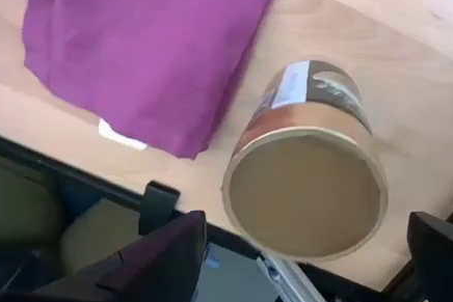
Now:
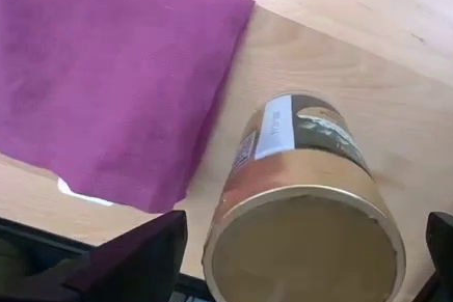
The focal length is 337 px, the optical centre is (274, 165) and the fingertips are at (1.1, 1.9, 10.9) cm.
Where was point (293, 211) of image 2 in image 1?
[298, 149]
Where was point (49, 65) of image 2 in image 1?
[100, 19]
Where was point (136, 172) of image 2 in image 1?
[168, 121]
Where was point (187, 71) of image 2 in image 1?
[220, 31]
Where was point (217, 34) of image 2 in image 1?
out of view
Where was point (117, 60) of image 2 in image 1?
[160, 18]
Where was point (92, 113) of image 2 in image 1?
[134, 65]
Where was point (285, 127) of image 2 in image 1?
[300, 85]
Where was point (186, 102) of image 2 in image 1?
[217, 58]
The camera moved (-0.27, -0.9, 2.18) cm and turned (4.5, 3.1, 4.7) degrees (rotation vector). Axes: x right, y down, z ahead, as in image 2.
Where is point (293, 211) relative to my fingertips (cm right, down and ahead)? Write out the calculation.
Same point in image 1: (298, 149)
Lens distortion: small
With the camera's turn undone = (298, 149) rotated by (-4.5, -3.1, -4.7) degrees = (279, 174)
Parallax in y = 174 - 211 = -37 px
Pixels from centre = 174 - 165 = 9 px
Depth = (focal length × move down - pixels from centre × move ahead) / parallax = (337 × (-0.9) - 9 × 2.18) / (-37) = (-303.3 - 19.62) / (-37) = -322.92 / (-37) = 8.7 cm
Right of the camera = (x - centre x) × depth / focal length = (293 - 274) × 8.7 / 337 = 0.5 cm
Down from the camera = (y - centre y) × depth / focal length = (211 - 165) × 8.7 / 337 = 1.2 cm
Offset = (right, down, depth) - fingertips = (0.5, 1.2, 8.7) - (1.1, 1.9, 10.9) = (-0.6, -0.7, -2.2) cm
Between the fingers? maybe
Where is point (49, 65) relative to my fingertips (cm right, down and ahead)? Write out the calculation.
Same point in image 1: (100, 19)
Lens distortion: small
With the camera's turn undone = (100, 19) rotated by (-4.5, -3.1, -4.7) degrees = (71, 61)
Parallax in x = 71 - 49 = 22 px
Pixels from centre = 71 - 274 = -203 px
Depth = (focal length × move right - pixels from centre × move ahead) / parallax = (337 × (-0.27) - (-203) × 2.18) / 22 = (-90.99 - (-442.54)) / 22 = 351.55 / 22 = 16.0 cm
Right of the camera = (x - centre x) × depth / focal length = (49 - 274) × 16.0 / 337 = -10.7 cm
Down from the camera = (y - centre y) × depth / focal length = (65 - 165) × 16.0 / 337 = -4.7 cm
Offset = (right, down, depth) - fingertips = (-10.7, -4.7, 16.0) - (1.1, 1.9, 10.9) = (-11.8, -6.6, 5.1) cm
Between the fingers? no
